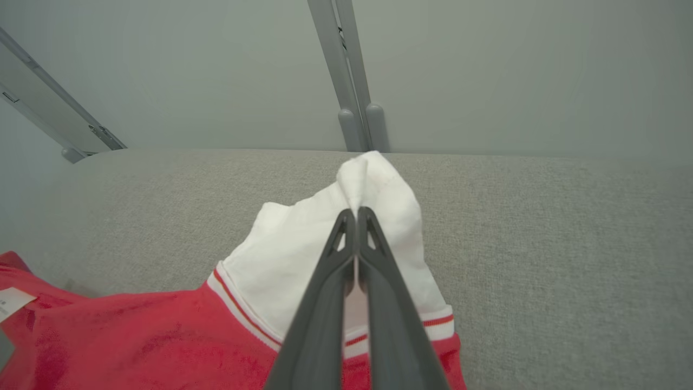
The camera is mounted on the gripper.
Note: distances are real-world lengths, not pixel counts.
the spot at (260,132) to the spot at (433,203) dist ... 0.598 m
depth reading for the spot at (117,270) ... 0.269 m
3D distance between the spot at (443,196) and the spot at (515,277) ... 0.089 m
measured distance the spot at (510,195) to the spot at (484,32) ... 0.313 m
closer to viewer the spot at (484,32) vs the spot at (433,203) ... the spot at (433,203)
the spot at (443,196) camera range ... 0.248 m
